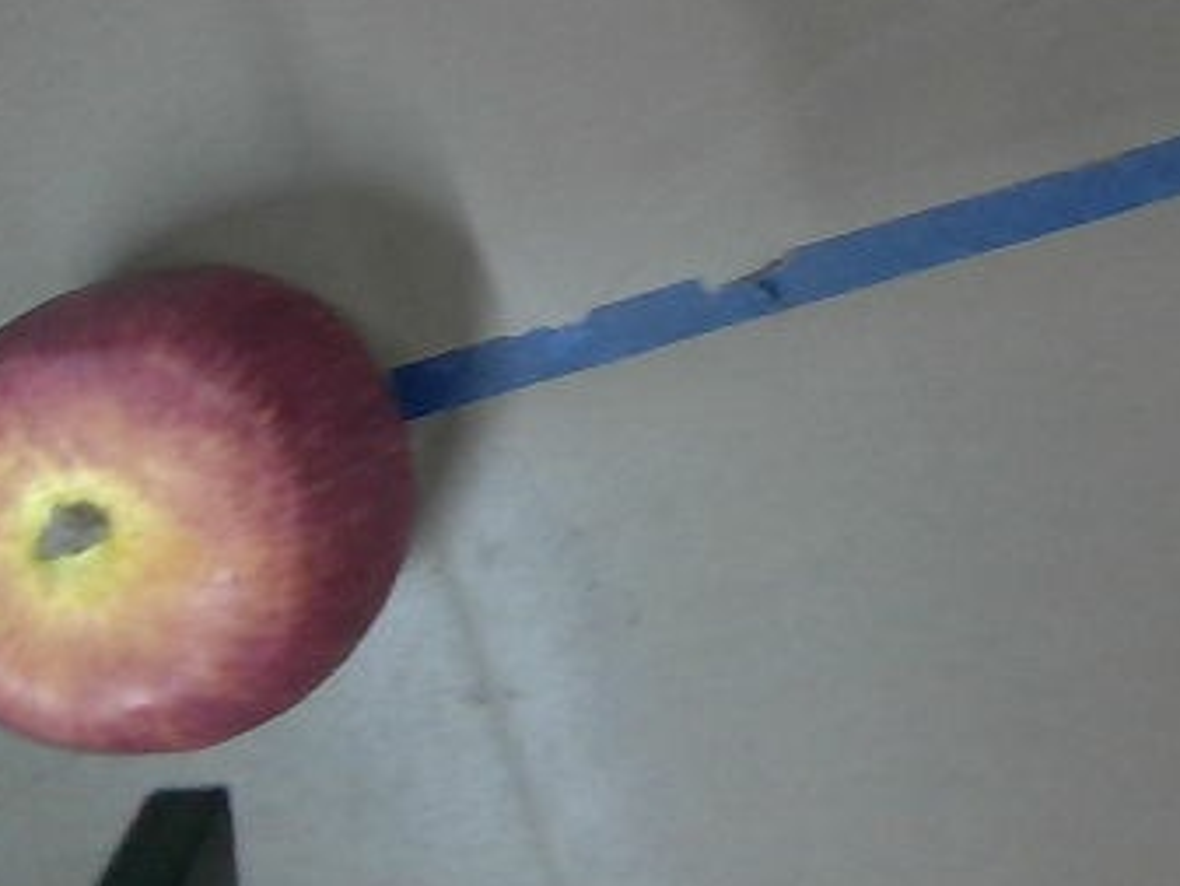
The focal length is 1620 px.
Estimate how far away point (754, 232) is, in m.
0.276
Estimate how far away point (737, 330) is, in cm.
27.9
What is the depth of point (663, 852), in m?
0.294
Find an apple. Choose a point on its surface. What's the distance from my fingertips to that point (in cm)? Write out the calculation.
Where the fingertips would meet: at (722, 825), depth ≈ 16.0 cm
Apple: at (152, 516), depth ≈ 23.2 cm
Ahead = object depth − fingertip depth = 23.2 − 16.0 = 7.2 cm
Right of the fingertips ≈ -7.7 cm
Down from the fingertips ≈ -1.7 cm
Straight-line distance = √(ahead² + right² + down²) = √(7.2² + (-7.7)² + (-1.7)²) = 10.7 cm
